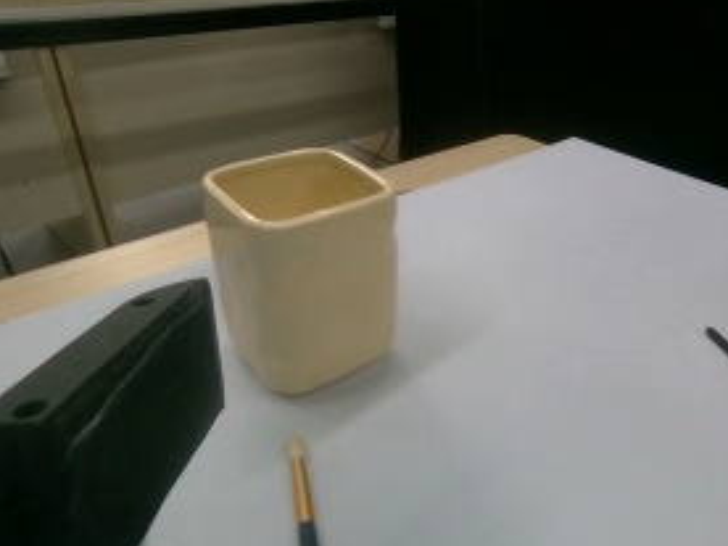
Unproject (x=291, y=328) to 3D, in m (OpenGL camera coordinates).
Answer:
(-0.034, -0.027, -0.284)

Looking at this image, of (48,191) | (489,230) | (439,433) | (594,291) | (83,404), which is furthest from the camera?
(48,191)

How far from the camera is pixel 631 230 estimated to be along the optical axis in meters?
0.469

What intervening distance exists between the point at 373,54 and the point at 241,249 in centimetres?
164.5

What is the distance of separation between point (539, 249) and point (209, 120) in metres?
1.285

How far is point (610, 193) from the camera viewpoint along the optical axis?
20.88 inches

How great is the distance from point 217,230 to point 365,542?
0.161m

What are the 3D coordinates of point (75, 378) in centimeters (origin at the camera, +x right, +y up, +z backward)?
(-3.1, -1.1, -6.6)

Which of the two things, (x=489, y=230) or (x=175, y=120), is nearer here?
(x=489, y=230)

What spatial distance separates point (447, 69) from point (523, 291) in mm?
1184

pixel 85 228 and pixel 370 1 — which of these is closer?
pixel 370 1

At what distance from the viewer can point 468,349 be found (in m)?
0.346

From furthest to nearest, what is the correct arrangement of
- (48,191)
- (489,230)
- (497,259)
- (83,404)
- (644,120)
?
1. (48,191)
2. (644,120)
3. (489,230)
4. (497,259)
5. (83,404)

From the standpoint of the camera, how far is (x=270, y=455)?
28.5cm

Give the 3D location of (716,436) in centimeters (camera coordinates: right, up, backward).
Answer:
(18.4, -8.6, -28.0)

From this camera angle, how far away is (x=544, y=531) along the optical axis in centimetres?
24.2

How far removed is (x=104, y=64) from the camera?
1344mm

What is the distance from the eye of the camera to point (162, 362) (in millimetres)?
78

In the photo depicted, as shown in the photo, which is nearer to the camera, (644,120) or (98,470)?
(98,470)

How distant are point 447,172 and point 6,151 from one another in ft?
3.554

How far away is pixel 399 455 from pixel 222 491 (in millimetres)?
83

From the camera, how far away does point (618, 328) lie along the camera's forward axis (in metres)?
0.357

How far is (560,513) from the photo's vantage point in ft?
0.817
